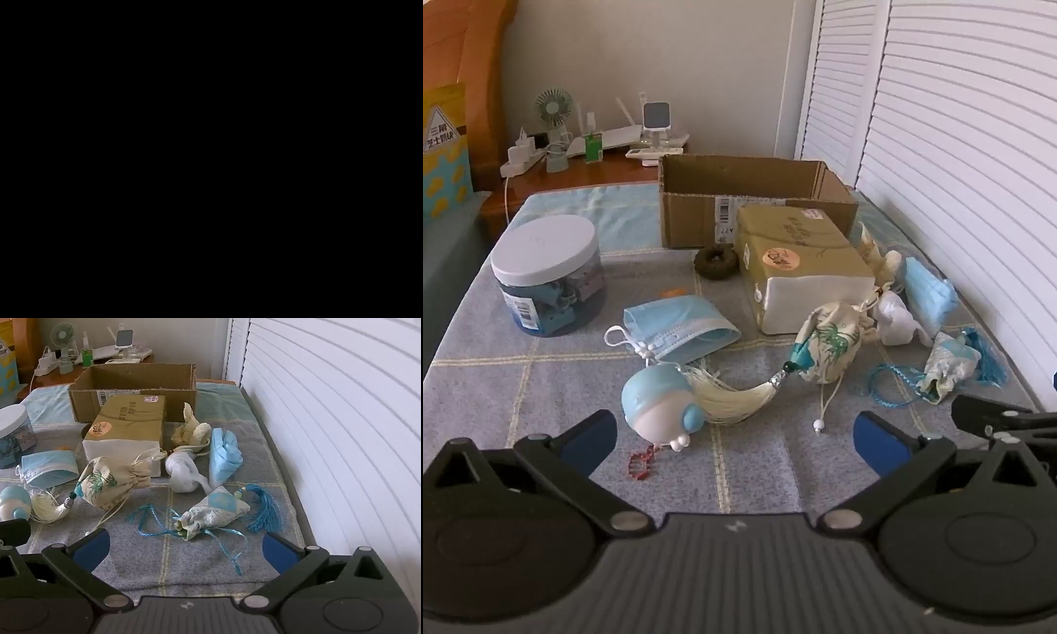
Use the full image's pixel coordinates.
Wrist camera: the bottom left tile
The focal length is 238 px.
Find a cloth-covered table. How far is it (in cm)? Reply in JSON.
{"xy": [162, 565], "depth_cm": 21.9}
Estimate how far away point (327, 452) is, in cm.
23.6
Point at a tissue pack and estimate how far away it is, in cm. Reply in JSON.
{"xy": [126, 437], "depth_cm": 27.0}
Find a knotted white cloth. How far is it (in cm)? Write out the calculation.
Pixel: (184, 474)
Edges: (170, 454), (193, 491)
Size in the image = √((193 - 170)² + (491 - 454)²) = 44 px
Real size ≈ 5.1 cm
Depth = focal length × real size / size in the image = 238 × 5.1 / 44 = 27.6 cm
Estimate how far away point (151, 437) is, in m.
0.273
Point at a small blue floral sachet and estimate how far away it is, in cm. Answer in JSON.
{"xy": [214, 512], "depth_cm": 23.1}
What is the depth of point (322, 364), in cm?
23.1
